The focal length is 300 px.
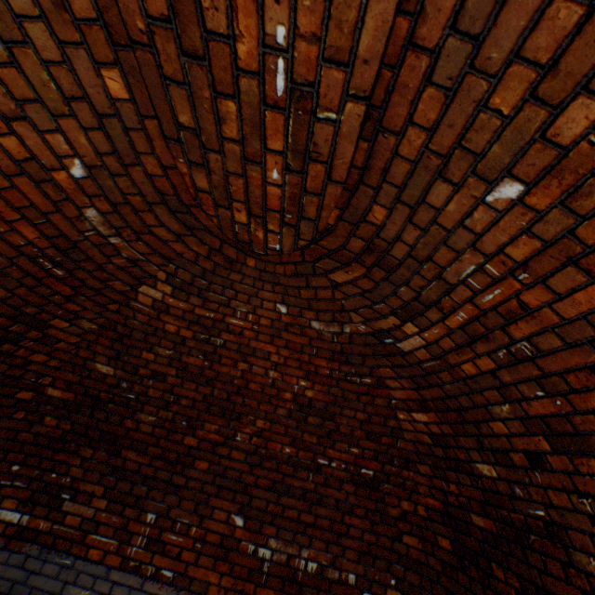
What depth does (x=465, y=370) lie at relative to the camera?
1817 millimetres

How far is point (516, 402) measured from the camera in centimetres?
159

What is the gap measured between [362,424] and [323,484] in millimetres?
742

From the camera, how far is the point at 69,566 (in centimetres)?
267

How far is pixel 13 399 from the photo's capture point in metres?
2.73

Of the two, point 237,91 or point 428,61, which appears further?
point 237,91

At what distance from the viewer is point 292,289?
229 cm

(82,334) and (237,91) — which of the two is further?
(82,334)

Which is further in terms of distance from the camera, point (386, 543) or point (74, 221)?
point (386, 543)

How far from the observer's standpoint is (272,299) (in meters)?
2.43

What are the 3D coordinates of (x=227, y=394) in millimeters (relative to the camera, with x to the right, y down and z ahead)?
(-695, 962, 2947)

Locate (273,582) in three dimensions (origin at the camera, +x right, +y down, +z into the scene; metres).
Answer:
(-0.22, 2.61, 2.72)

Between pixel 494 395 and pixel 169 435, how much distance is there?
2868 millimetres

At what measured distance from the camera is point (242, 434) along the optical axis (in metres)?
2.98

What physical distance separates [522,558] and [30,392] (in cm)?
409

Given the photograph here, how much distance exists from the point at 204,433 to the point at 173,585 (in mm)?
1267

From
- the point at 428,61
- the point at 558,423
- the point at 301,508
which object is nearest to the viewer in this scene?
the point at 428,61

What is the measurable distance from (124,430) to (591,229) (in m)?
3.73

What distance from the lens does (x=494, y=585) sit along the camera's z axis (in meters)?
2.08

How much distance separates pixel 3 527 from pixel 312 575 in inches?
113

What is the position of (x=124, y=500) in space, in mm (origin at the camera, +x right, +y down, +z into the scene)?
(-1671, 1958, 2867)

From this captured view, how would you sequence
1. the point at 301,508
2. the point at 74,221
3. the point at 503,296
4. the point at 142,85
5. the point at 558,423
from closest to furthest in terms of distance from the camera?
the point at 142,85 → the point at 503,296 → the point at 558,423 → the point at 74,221 → the point at 301,508

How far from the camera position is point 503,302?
134 cm
